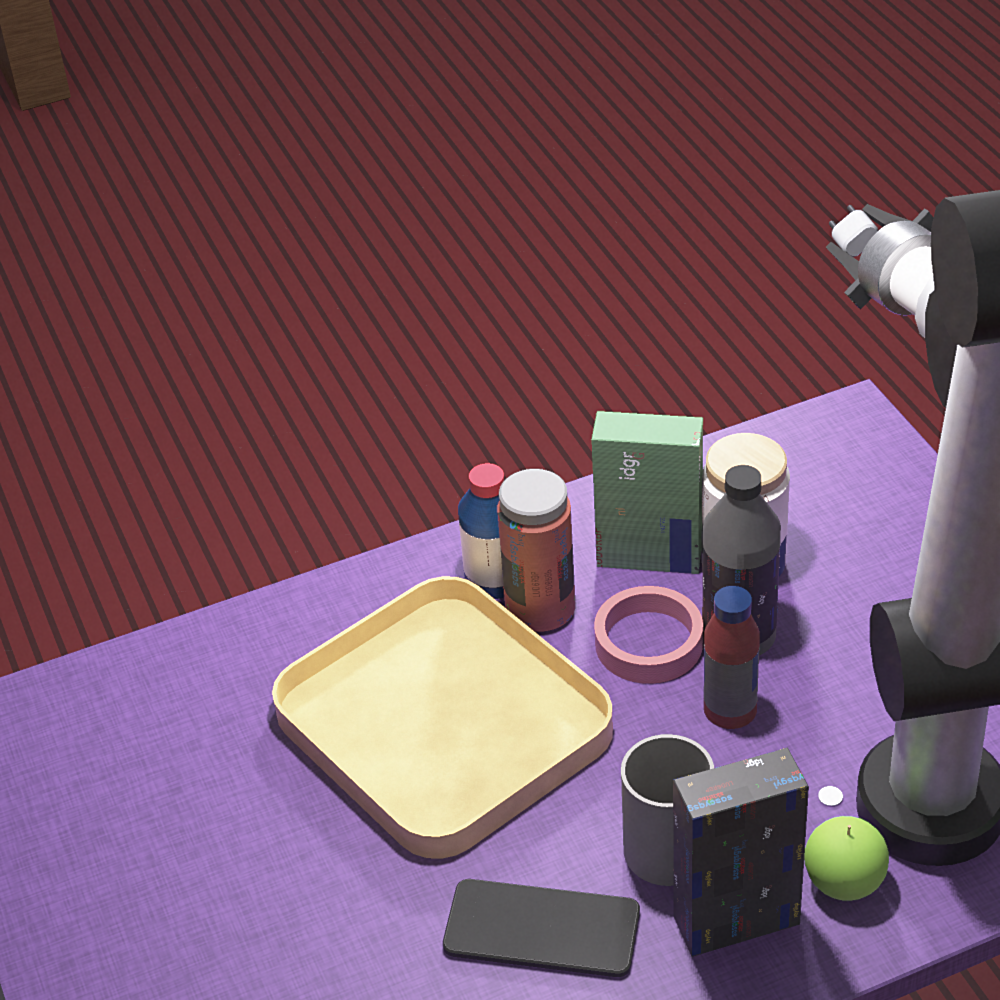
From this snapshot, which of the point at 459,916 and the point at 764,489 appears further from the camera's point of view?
the point at 764,489

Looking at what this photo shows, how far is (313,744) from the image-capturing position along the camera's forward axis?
176.4cm

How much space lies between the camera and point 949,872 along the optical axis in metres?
1.664

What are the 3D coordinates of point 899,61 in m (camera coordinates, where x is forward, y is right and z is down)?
(3.999, 0.751, -0.825)

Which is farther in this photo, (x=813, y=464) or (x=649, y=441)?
(x=813, y=464)

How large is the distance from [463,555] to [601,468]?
152 mm

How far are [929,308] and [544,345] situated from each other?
75.88 inches

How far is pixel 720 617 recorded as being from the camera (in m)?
1.709

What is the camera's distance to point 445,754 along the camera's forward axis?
5.834 feet

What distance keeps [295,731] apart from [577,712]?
23.9 centimetres

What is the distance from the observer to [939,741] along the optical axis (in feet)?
5.255

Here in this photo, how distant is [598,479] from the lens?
185.8 cm

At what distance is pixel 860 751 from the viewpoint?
1.758 m

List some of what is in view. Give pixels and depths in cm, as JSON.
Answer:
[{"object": "jar", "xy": [537, 549], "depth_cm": 180.1}, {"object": "bottle", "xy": [731, 660], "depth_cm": 172.6}]

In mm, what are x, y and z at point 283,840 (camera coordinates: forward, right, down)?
(1726, -176, 276)

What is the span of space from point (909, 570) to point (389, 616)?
1.534 ft

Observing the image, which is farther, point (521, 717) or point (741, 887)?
point (521, 717)

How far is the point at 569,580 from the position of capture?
1.849 metres
